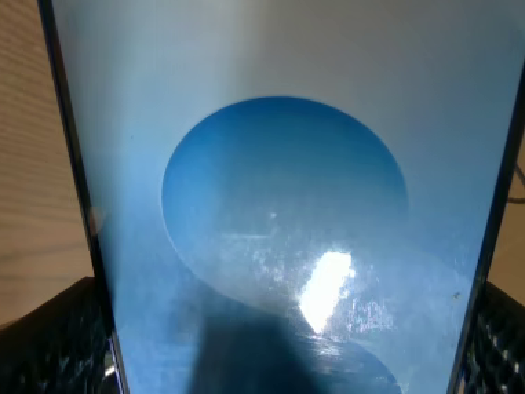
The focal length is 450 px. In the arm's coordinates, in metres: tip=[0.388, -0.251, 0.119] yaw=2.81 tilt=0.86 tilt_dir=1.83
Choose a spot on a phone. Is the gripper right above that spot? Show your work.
Phone: pixel (295, 42)
Spot straight below the gripper: (286, 304)
Gap right in the picture ≈ 0.020 m
Gap up in the picture ≈ 0.043 m
Picture right, in the arm's axes = (cos(yaw), sin(yaw)) = (cos(2.81), sin(2.81)) = (-0.946, 0.326)
Picture up, in the arm's axes = (-sin(yaw), cos(yaw)) = (-0.326, -0.946)
Move = gap right × picture right + gap up × picture up = 0.020 × (-0.946, 0.326) + 0.043 × (-0.326, -0.946) = (-0.033, -0.034) m
Goal = tip + move = (0.388, -0.251) + (-0.033, -0.034) = (0.355, -0.285) m
Length of the move = √((-0.033)² + (-0.034)²) = 0.047 m
Lined up (within 0.02 m)? 0.047 ≥ 0.02, so no
